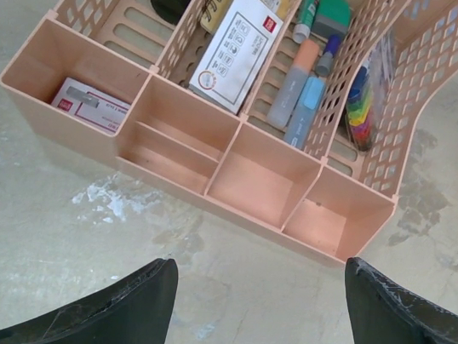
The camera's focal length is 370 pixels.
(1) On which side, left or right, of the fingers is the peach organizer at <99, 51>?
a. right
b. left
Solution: b
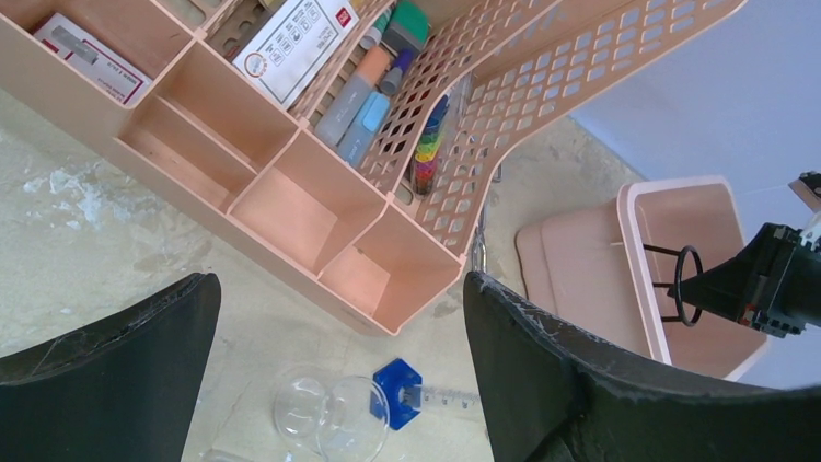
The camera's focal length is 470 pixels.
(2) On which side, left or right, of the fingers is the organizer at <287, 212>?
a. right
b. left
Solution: b
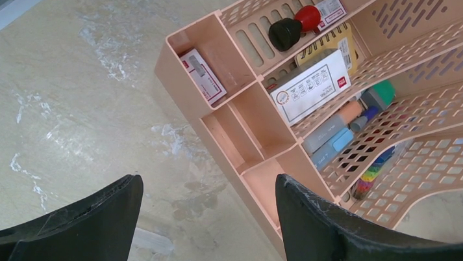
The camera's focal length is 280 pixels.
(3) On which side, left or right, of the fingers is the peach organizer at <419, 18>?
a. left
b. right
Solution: b
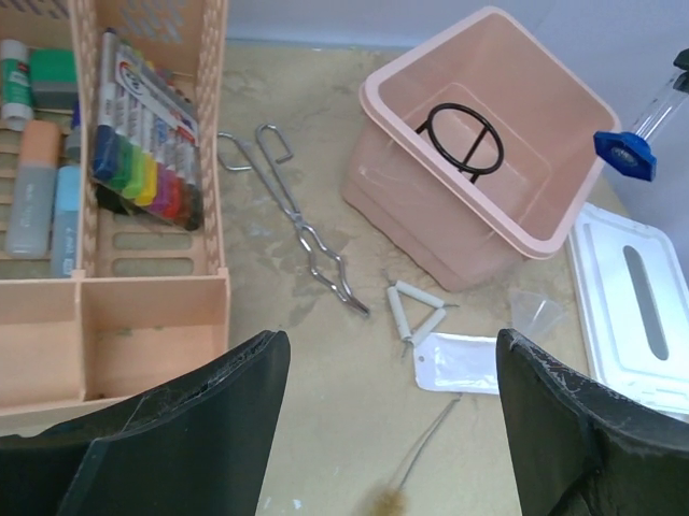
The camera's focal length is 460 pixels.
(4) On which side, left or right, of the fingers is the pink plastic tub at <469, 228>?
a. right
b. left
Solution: a
